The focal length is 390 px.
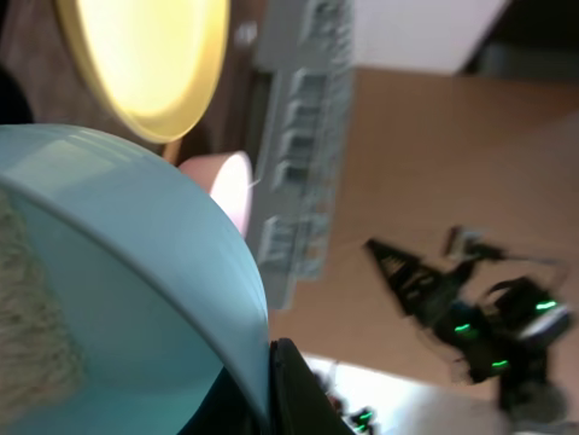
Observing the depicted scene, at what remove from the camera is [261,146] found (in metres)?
0.492

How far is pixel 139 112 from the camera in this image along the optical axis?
0.255 m

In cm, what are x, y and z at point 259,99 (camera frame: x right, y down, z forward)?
(-3.8, -14.9, 49.7)

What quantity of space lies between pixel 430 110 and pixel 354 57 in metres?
0.244

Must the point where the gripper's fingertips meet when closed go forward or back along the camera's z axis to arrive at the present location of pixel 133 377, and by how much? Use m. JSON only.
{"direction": "forward", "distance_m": 0.038}

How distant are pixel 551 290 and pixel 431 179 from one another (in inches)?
24.53

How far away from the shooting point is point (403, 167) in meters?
1.063

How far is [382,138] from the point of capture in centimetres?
107.0

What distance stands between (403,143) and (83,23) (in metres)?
0.976

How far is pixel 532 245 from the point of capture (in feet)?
3.358

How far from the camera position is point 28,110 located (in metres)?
0.131

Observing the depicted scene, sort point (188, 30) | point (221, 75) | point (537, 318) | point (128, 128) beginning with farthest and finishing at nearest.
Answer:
point (537, 318) → point (221, 75) → point (188, 30) → point (128, 128)

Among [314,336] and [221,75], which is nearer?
[221,75]

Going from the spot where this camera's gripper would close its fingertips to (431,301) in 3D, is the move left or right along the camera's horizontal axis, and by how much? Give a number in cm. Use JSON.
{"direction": "right", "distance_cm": 16.4}

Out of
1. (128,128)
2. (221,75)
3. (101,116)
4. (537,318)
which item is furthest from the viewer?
(537,318)

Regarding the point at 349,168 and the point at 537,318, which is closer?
the point at 537,318

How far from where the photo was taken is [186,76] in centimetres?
30.6

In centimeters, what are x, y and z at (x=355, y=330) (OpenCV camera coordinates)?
(17.6, 30.6, 107.7)

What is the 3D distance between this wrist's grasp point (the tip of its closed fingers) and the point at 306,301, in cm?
101.8

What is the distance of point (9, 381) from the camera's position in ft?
0.376

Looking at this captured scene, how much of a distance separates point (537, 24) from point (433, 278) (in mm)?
729

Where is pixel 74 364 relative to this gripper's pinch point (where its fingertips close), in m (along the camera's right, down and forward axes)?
(-0.067, 0.017, 0.035)

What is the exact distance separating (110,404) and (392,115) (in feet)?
3.447

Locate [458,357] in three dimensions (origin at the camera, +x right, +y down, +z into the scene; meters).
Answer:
(0.204, 0.168, 0.486)

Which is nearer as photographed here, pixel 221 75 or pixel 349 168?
pixel 221 75

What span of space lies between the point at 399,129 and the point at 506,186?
30.1 centimetres

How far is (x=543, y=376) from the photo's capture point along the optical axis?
1.503 ft
